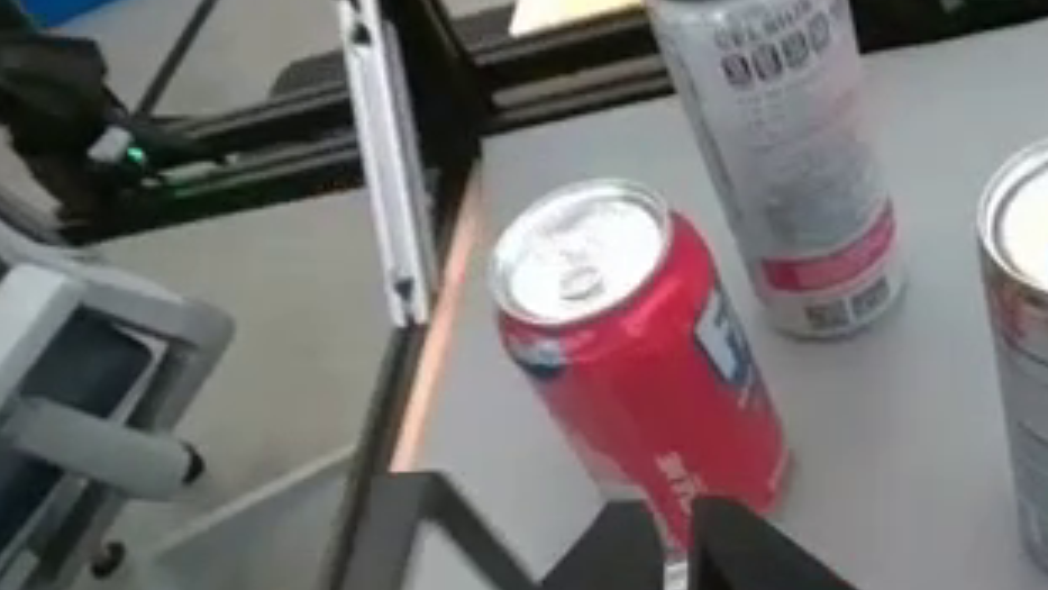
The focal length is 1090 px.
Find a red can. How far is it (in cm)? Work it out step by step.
Pixel: (625, 345)
Edge pixels: (545, 404), (732, 318)
Span in pixels = √((732 − 545)² + (404 − 318)²) = 206 px
Real span ≈ 5.9 cm
Depth = focal length × real span ÷ span in pixels = 1090 × 5.9 ÷ 206 = 31.2 cm
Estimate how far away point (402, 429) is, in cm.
46.5
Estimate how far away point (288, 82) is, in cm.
246.9
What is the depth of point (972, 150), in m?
0.426
